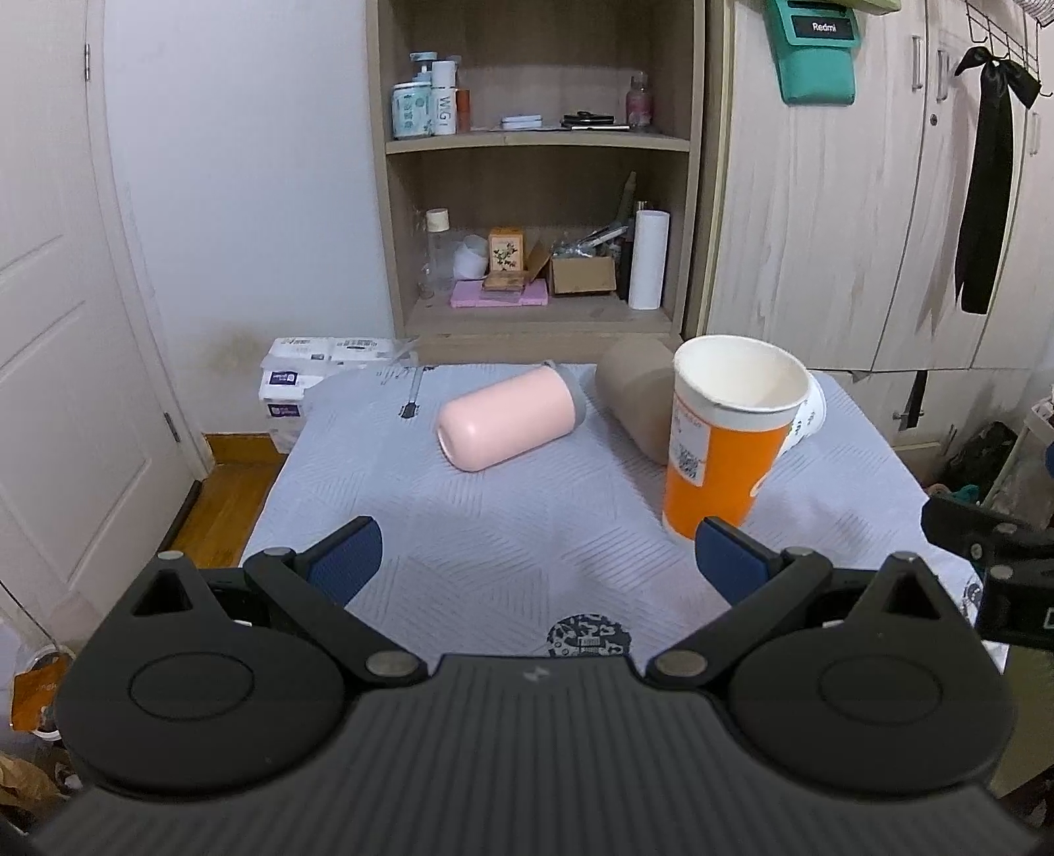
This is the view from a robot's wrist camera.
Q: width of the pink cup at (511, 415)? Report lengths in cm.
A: 6.2 cm
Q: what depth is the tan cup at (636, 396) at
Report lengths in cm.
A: 38.7 cm
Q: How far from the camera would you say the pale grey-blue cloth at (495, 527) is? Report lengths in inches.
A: 13.6 in
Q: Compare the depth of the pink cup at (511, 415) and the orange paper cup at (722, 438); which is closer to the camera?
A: the orange paper cup
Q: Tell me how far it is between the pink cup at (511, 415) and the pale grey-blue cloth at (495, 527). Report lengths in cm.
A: 8.8 cm
